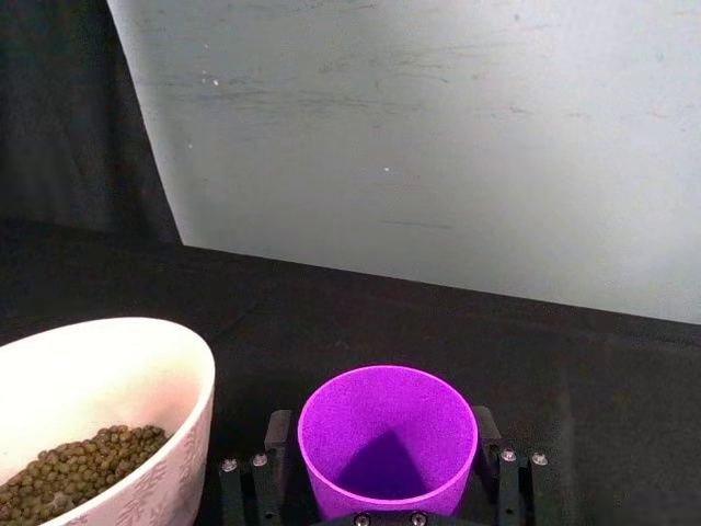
Tell me whether pixel (308, 351) is closer to the camera than pixel (673, 190). True or false?
Answer: True
is pixel (444, 215) behind pixel (229, 339) depth-wise
True or false?
Answer: True
Is pixel (380, 469) farther from the camera than pixel (538, 189), or is it the other way around?
Answer: pixel (538, 189)
Is pixel (271, 308) at less than 0.63 m from the camera? True or false?
Answer: True
From pixel (271, 308), how far is pixel (673, 190)? I need it in metres. Just the number.
Answer: 0.540
Tell me the distance between pixel (229, 339) and pixel (308, 351). I need it in metres. Just the number.
Answer: 0.069
Please give distance of pixel (380, 469) from pixel (444, 215). I need it in metres. Just the number.
Answer: 0.567
